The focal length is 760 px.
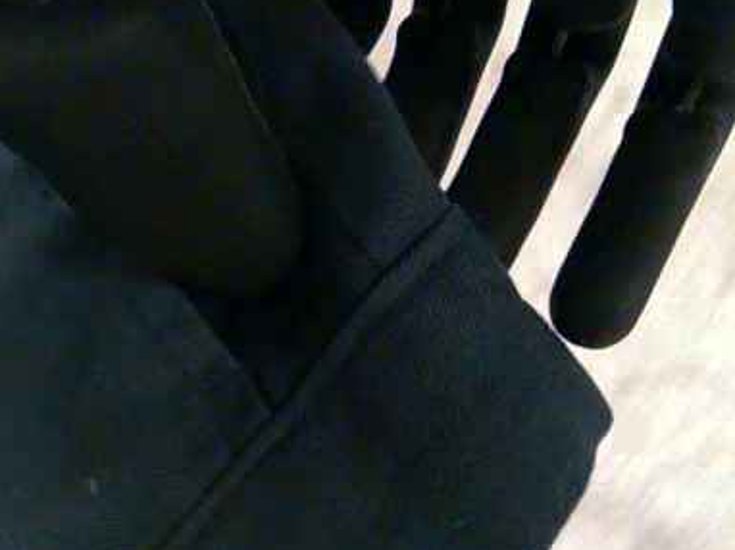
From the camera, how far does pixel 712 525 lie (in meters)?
0.581

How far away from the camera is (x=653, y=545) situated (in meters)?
0.599

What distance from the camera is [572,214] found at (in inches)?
24.51

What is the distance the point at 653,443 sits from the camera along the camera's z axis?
598 millimetres

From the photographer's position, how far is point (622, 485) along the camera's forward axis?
1.996 feet

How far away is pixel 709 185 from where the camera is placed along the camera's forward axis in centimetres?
58.1

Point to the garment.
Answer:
[41, 543]

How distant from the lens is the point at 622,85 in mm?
605
